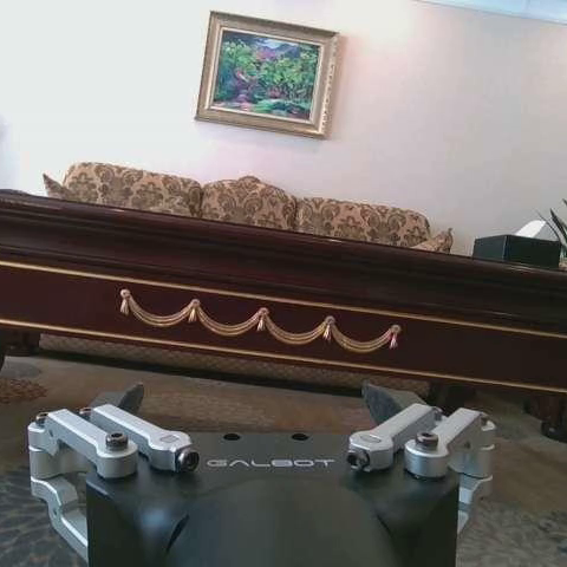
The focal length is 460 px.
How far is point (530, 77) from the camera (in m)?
2.86
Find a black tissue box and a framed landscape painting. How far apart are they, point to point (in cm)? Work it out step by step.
Black tissue box: pixel (509, 247), depth ~ 94.2 cm
Framed landscape painting: pixel (267, 77), depth ~ 278.1 cm
Difference across the image ~ 123.7 cm
Depth difference = 278.1 - 94.2 = 183.9 cm
Total distance = sqrt(difference across the image**2 + depth difference**2) = sqrt(123.7**2 + 183.9**2) = 221.6 cm
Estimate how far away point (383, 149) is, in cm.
283.4
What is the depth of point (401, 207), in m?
2.85
